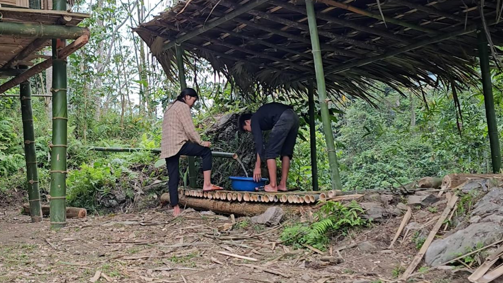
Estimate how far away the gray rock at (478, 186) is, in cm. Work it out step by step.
Endpoints: (458, 187), (498, 184)
Physical size ≈ 33.5 cm
Apparent size = √((498 − 458)² + (187 − 184)²) = 40 px
Focal length ≈ 510 px
Depth = focal length × physical size ÷ apparent size = 510 × 33.5 ÷ 40 = 427.1 cm
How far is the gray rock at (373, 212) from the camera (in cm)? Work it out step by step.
Endpoints: (361, 207), (383, 207)
Physical size ≈ 20.1 cm
Apparent size = 383 − 361 = 22 px
Depth = focal length × physical size ÷ apparent size = 510 × 20.1 ÷ 22 = 466.0 cm
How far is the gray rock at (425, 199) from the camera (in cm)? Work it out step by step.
Endpoints: (407, 199), (440, 198)
Physical size ≈ 29.5 cm
Apparent size = √((440 − 407)² + (199 − 198)²) = 33 px
Depth = focal length × physical size ÷ apparent size = 510 × 29.5 ÷ 33 = 455.9 cm
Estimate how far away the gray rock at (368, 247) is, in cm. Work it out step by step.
Endpoints: (357, 248), (376, 246)
Physical size ≈ 15.1 cm
Apparent size = √((376 − 357)² + (248 − 246)²) = 19 px
Depth = focal length × physical size ÷ apparent size = 510 × 15.1 ÷ 19 = 405.3 cm
